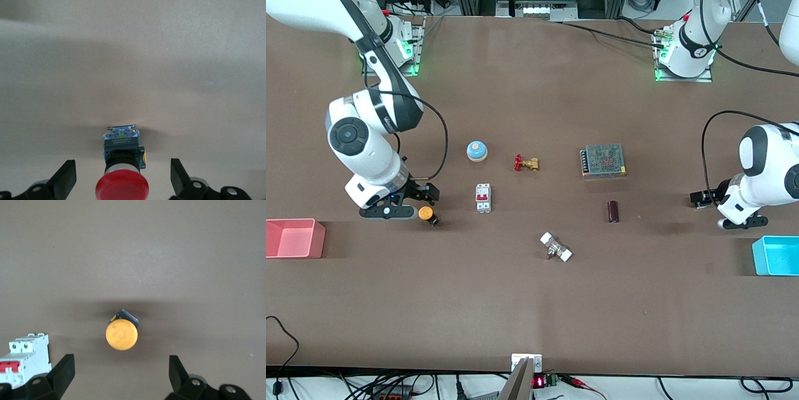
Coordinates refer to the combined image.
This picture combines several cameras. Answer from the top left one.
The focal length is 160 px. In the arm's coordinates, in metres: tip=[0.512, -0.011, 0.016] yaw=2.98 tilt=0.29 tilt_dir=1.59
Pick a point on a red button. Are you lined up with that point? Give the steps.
Red button: at (122, 190)
Going straight down, the gripper lands at: (124, 147)
Offset right in the image ≈ 0.000 m
Offset up in the image ≈ 0.021 m, after correcting for the viewing angle (in raw pixels, the point is below the landing spot)
Image right, in the arm's axes = (cos(yaw), sin(yaw)) = (cos(2.98), sin(2.98)) = (-0.987, 0.161)
Image up, in the arm's axes = (-sin(yaw), cos(yaw)) = (-0.161, -0.987)
Move = offset right · image right + offset up · image up = 0.000 · (-0.987, 0.161) + 0.021 · (-0.161, -0.987) = (-0.003, -0.021) m
New position = tip + move = (0.512, -0.011) + (-0.003, -0.021) = (0.509, -0.032) m
Distance to move = √((-0.003)² + (-0.021)²) = 0.021 m
Lined up (within 0.02 m)? 0.021 ≥ 0.02, so no
